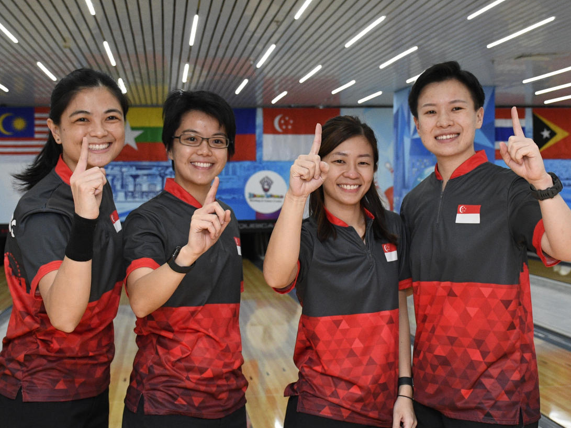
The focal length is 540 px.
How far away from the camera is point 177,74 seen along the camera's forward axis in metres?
7.95

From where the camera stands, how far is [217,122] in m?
1.78

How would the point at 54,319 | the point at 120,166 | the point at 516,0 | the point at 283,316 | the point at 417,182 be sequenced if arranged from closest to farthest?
the point at 54,319
the point at 516,0
the point at 283,316
the point at 417,182
the point at 120,166

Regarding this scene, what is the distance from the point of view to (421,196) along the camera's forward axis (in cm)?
195

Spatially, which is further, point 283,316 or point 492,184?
point 283,316

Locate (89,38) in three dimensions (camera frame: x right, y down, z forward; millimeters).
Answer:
(-2218, -1983, 6055)

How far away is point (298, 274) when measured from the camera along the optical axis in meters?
1.70

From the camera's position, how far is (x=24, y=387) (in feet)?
5.21

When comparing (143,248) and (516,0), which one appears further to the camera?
(516,0)

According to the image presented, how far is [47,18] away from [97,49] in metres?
1.22

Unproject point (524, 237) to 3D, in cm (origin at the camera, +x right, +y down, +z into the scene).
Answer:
(73, 7, 163)

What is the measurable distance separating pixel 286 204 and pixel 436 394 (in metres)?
0.78

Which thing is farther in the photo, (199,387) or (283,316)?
(283,316)

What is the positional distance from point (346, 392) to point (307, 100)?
9.19 m

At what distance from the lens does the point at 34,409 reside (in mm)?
1597

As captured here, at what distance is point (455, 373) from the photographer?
1.67 metres

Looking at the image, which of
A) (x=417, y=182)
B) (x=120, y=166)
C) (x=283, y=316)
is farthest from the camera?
(x=120, y=166)

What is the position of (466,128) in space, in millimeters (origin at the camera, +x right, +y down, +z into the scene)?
(618, -293, 1834)

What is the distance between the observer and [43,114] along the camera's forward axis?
1057 centimetres

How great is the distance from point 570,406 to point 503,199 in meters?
2.59

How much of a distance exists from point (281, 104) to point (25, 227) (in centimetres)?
975

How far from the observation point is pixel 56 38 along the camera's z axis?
19.7ft

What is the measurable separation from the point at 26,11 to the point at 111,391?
3676mm
